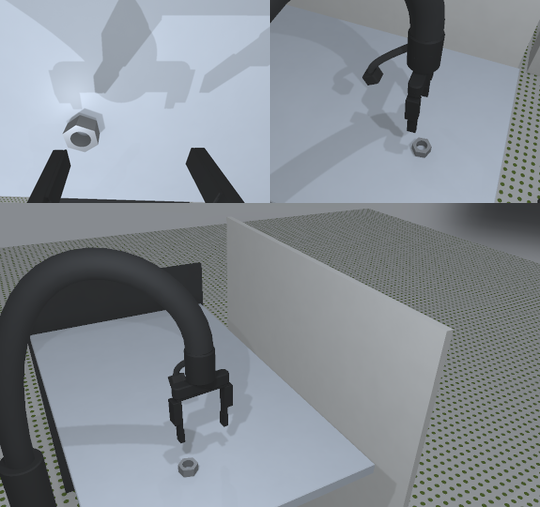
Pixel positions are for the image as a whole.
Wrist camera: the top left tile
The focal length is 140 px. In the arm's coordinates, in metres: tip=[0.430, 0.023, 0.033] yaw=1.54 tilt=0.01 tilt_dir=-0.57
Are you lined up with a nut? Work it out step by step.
Nut: at (80, 139)
Going straight down, the gripper lands at: (124, 111)
Error right in the image ≈ -0.058 m
Error up in the image ≈ -0.038 m
Image right, in the arm's axes = (cos(yaw), sin(yaw)) = (cos(1.54), sin(1.54)) = (0.031, 1.000)
Image up, in the arm's axes = (-sin(yaw), cos(yaw)) = (-1.000, 0.031)
Move = error right × image right + error up × image up = -0.058 × (0.031, 1.000) + (-0.038) × (-1.000, 0.031) = (0.036, -0.059) m
New position = tip + move = (0.430, 0.023) + (0.036, -0.059) = (0.466, -0.036) m
Length of the move = √(0.036² + (-0.059)²) = 0.069 m
Lined up (within 0.02 m)? 0.069 ≥ 0.02, so no
